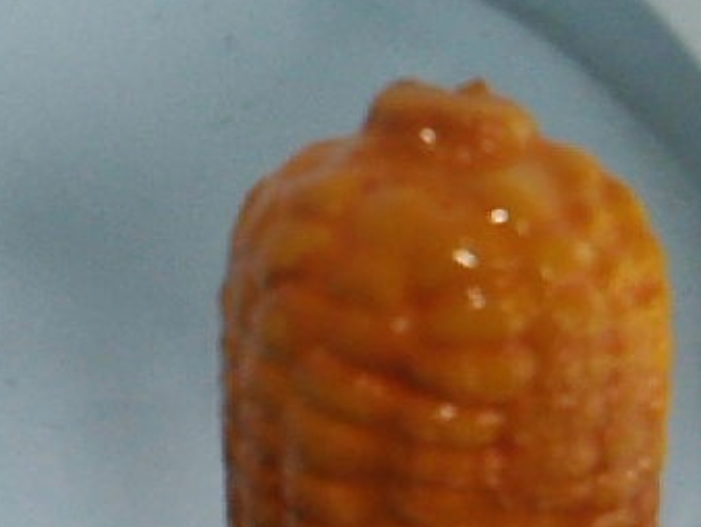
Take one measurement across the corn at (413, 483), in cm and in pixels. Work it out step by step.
True size ≈ 4.2 cm
Opposite edges: (229, 483), (660, 483)
Size in the image = 660 - 229 = 431 px
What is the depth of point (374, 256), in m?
0.084
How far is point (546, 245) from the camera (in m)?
0.087
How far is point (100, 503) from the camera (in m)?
0.174
